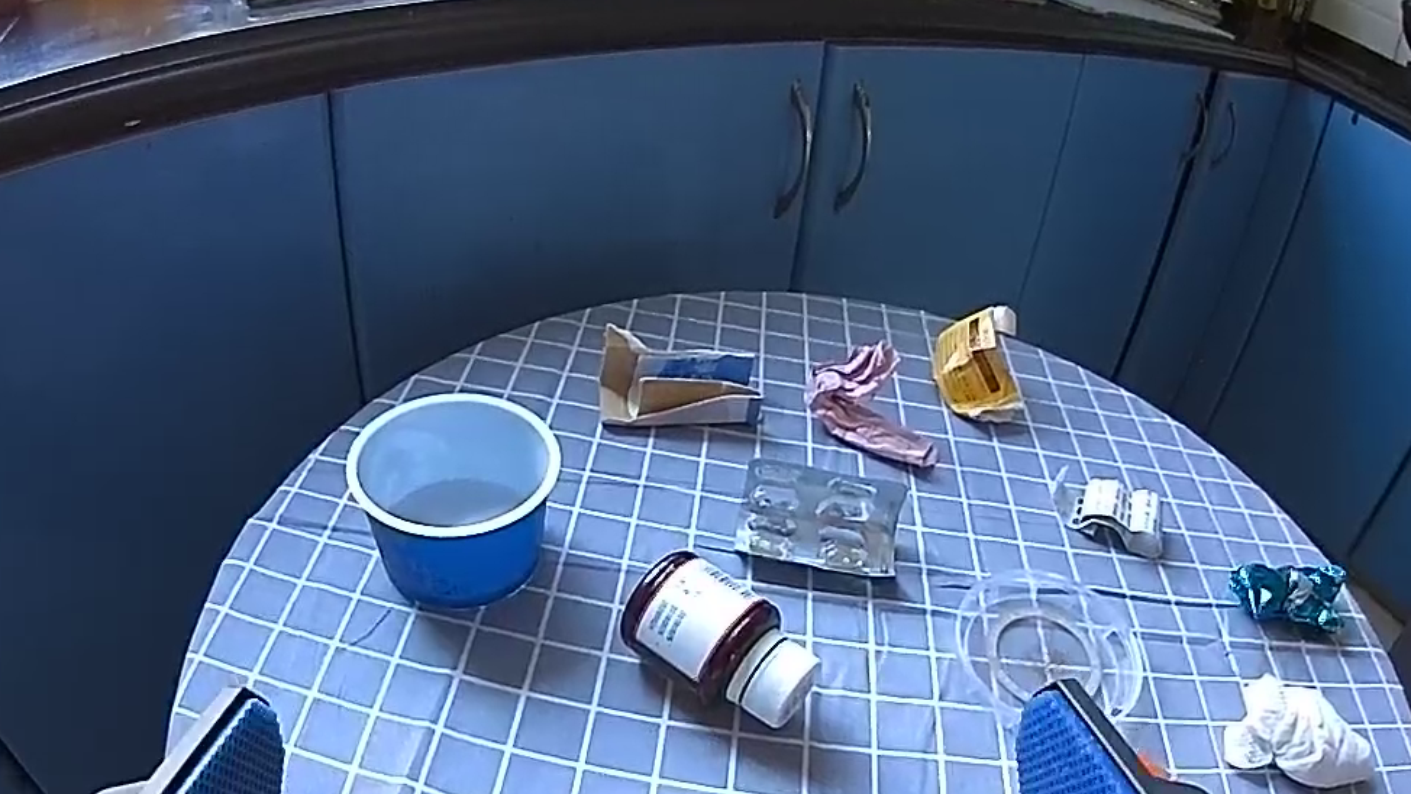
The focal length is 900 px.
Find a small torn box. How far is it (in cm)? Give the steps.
Pixel: (646, 390)
Endpoints: (599, 376), (754, 376)
Size in pixels = 754 - 599 = 155 px
Actual size: about 8.3 cm
Depth = focal length * actual size / size in pixels = 900 * 8.3 / 155 = 48.2 cm
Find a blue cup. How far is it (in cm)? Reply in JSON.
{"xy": [452, 474], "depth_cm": 39.5}
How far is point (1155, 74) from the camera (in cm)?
88.2
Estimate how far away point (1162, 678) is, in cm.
35.0
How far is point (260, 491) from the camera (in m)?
0.585
